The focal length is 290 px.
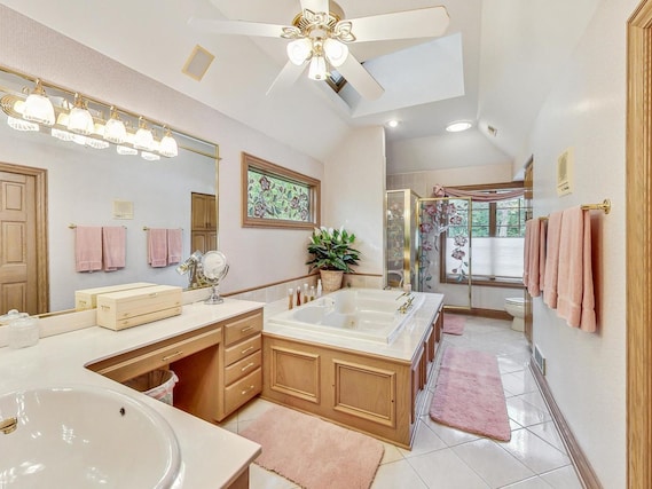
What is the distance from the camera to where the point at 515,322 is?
13.3 feet

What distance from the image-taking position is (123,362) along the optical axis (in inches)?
54.6

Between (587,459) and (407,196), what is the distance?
308cm

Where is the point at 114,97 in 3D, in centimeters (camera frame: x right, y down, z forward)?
(-136, -94, 185)

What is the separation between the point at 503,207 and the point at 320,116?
3.13m

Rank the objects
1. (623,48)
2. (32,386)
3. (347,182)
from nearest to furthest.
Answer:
(32,386) → (623,48) → (347,182)

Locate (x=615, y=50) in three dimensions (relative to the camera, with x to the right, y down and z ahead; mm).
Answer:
(1229, -821, 1265)

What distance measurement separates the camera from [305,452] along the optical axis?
1749mm

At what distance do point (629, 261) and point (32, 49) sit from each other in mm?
2914

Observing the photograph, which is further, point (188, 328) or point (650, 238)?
point (188, 328)

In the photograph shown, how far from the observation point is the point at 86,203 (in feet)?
5.57

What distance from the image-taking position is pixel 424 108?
11.1 ft

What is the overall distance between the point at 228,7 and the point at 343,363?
2475mm

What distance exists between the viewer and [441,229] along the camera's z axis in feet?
15.5

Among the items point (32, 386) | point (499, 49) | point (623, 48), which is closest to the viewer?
point (32, 386)

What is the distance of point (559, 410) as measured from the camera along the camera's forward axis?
1988 millimetres

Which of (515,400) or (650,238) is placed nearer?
(650,238)

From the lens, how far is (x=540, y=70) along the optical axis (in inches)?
82.3

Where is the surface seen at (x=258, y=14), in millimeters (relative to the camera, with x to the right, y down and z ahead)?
(-460, -1561, 1978)

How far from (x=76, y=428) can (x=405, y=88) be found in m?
3.76

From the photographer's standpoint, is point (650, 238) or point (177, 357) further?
point (177, 357)

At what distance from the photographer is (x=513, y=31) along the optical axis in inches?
77.5

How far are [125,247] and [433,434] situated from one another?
239cm
